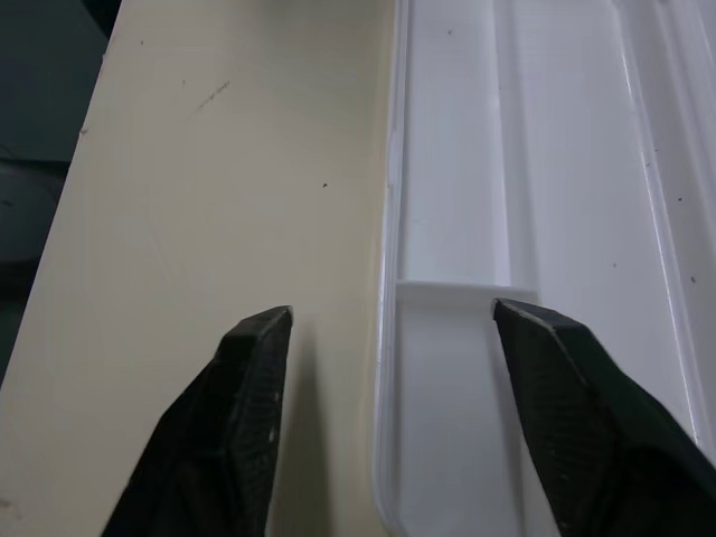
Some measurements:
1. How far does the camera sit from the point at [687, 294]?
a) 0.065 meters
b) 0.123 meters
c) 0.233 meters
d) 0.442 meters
b) 0.123 meters
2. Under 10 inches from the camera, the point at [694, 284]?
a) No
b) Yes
b) Yes
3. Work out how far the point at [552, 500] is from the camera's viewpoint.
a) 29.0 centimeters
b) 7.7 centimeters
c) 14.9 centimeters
b) 7.7 centimeters
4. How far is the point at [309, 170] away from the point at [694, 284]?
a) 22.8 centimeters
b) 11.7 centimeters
b) 11.7 centimeters
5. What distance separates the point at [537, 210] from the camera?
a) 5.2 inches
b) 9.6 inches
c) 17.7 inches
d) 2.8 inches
a) 5.2 inches
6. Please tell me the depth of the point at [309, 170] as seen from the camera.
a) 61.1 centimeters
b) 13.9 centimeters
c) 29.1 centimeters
b) 13.9 centimeters
